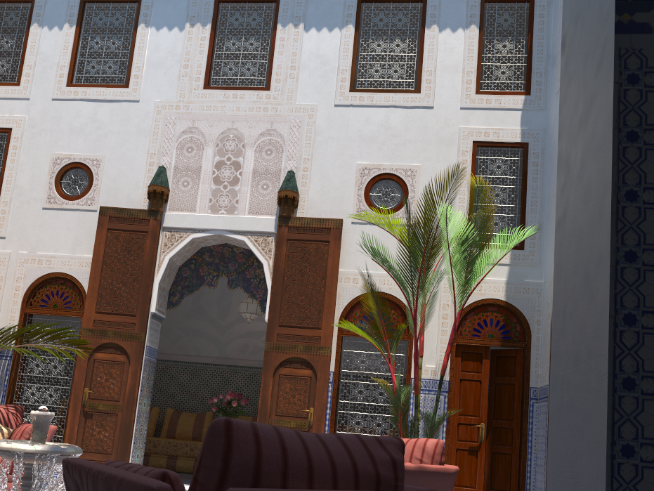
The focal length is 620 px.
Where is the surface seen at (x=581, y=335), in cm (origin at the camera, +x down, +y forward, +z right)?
(7, 46, 19)

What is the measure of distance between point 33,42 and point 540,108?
4.92 metres

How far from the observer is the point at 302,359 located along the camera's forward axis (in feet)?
16.9

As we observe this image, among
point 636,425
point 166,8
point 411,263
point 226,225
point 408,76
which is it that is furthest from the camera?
point 408,76

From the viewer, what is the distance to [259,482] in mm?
1170

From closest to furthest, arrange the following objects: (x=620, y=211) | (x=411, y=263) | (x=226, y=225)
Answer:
(x=620, y=211) → (x=411, y=263) → (x=226, y=225)

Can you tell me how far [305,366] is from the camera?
5.12m

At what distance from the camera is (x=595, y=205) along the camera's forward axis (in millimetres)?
464

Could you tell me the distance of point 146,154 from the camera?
5940mm

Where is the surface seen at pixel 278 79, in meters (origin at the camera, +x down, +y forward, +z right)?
(-1.52, 6.02, -0.45)

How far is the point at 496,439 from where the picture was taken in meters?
4.96

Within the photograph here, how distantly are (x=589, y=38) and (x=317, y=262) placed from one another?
16.0 feet

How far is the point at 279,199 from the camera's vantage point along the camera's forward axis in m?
5.57

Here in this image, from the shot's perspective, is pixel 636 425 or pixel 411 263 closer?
pixel 636 425

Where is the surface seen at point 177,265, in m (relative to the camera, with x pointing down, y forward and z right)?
(0.19, 5.79, -1.41)

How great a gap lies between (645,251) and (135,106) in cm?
608

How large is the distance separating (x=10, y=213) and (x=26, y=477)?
384 cm

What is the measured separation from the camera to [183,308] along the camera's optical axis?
7.85m

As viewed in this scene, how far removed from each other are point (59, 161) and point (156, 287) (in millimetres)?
1626

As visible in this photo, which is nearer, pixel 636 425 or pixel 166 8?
pixel 636 425

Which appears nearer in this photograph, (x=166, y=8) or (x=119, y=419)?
(x=119, y=419)

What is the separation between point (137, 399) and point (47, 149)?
2622 mm

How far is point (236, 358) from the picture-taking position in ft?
24.9
